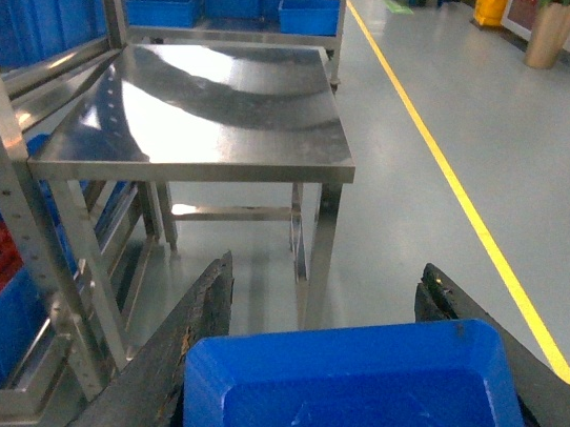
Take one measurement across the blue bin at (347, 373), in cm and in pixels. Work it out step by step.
Physical span ≈ 4.6 cm
Edge pixels: (185, 373), (510, 373)
Span in pixels = 510 - 185 = 325 px
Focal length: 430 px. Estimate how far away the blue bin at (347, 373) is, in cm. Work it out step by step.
Depth = focal length × physical span / span in pixels = 430 × 4.6 / 325 = 6.1 cm
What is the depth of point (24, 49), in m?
0.900
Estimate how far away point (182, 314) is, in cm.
7.9
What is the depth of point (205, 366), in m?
0.059
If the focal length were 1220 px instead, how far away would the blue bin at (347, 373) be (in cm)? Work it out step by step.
Depth = focal length × physical span / span in pixels = 1220 × 4.6 / 325 = 17.3 cm
